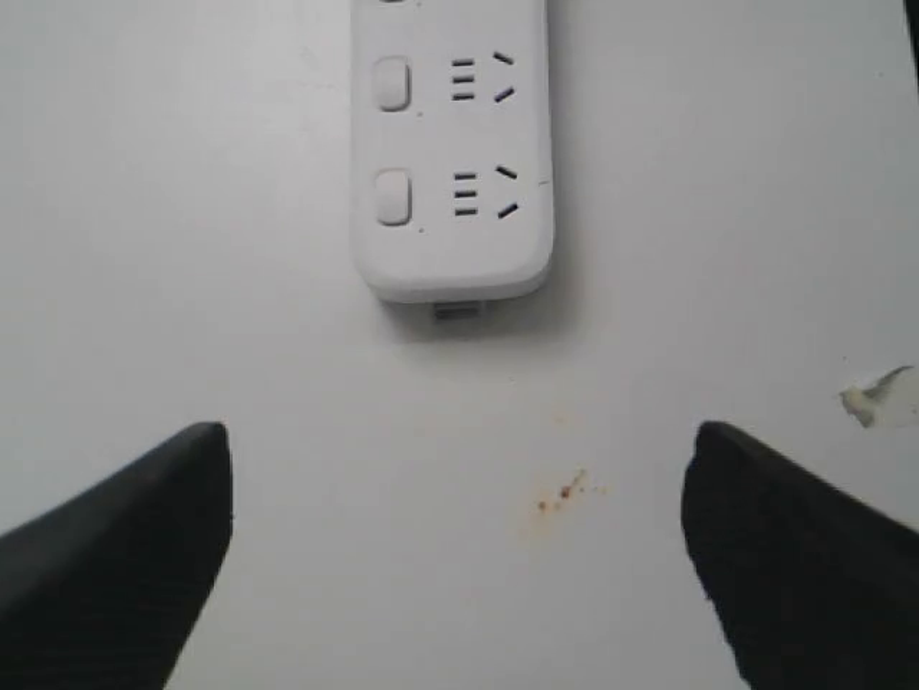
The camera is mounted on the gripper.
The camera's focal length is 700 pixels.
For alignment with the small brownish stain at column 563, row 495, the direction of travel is right.
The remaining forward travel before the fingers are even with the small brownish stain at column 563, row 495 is 11.3 cm.
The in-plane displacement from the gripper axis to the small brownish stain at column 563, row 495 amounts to 3.6 cm right and 7.8 cm down.
